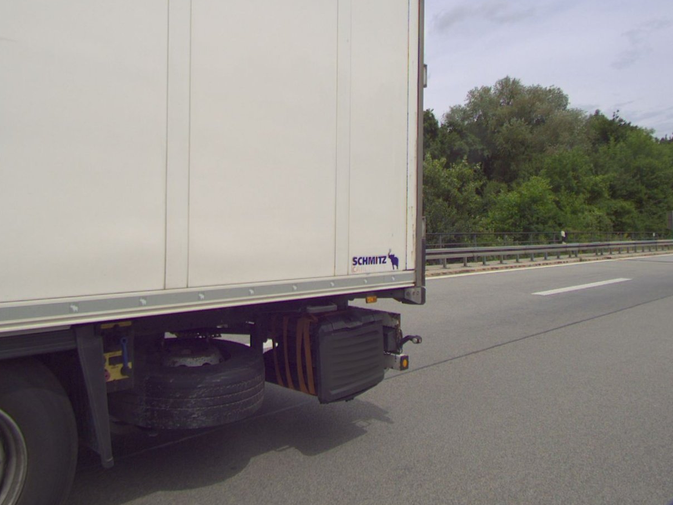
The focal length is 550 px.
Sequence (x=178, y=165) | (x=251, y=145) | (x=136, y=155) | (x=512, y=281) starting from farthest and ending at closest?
1. (x=512, y=281)
2. (x=251, y=145)
3. (x=178, y=165)
4. (x=136, y=155)

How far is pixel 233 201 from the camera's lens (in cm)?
278

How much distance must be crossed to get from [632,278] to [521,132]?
4940cm

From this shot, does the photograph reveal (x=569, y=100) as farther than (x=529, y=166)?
Yes

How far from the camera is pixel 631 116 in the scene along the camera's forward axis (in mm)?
59126

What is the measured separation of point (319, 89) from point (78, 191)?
1.62 meters

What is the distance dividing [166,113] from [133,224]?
21.0 inches

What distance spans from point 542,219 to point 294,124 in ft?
139

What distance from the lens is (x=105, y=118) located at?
2.26 m

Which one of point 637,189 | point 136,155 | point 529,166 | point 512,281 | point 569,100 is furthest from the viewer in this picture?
point 569,100

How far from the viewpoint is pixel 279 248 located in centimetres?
307

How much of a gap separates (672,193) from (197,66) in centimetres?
5640

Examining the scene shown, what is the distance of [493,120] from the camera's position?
64.3 meters

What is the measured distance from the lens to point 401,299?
36.8 ft

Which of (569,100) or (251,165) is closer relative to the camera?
(251,165)

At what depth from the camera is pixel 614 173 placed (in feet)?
147

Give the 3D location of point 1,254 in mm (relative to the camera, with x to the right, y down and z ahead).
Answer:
(-1279, 11, 1951)

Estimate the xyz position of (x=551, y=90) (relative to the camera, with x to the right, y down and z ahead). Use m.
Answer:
(23.59, -17.49, 65.24)

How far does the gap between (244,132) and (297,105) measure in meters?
0.45

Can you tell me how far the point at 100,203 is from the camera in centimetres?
225

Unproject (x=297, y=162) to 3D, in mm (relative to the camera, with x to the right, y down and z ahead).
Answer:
(-229, -497, 3153)

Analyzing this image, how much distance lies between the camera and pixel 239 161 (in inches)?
110

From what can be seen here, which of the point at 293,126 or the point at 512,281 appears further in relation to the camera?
the point at 512,281
